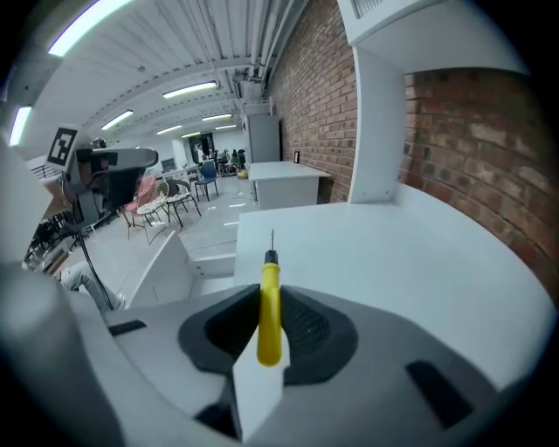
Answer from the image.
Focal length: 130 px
how far is pixel x=260, y=142 from pixel x=380, y=234 in real life
No need to be exact. Say it as you would aloud. -> Two thousand two hundred ninety millimetres.
From this vantage point, how far off is pixel x=380, y=234? No need to be exact. Say it as you would aloud. -> Two hundred seventy-one millimetres.
Give me the depth of pixel x=293, y=225. No need to be exact. Say it as you would aloud. -> Three hundred seventeen millimetres.
Distance of pixel x=333, y=189 from the lens? No need to be exact. Say it as you would aloud. -> Nine hundred eighty-eight millimetres.
Which is nearer in depth, pixel x=242, y=176 or pixel x=260, y=142? -> Pixel x=260, y=142.
Pixel x=329, y=196 vs pixel x=191, y=154, which is nearer the lens? -> Pixel x=329, y=196.
